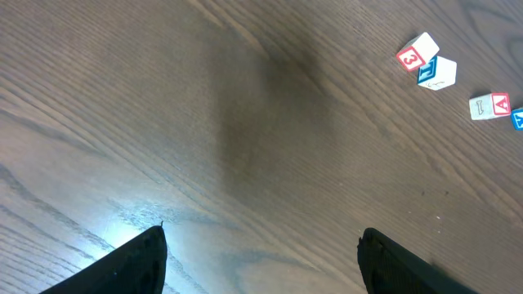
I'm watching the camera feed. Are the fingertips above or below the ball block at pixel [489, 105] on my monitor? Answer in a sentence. In the camera image, the fingertips are below the ball block at pixel [489, 105].
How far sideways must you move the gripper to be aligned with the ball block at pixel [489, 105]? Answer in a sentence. The left-right offset of the ball block at pixel [489, 105] with respect to the end effector is 0.294 m to the right.
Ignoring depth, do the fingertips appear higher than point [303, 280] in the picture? Yes.
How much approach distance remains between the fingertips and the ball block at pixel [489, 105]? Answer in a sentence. Looking down the gripper's axis, the fingertips are behind the ball block at pixel [489, 105] by 0.261 m.
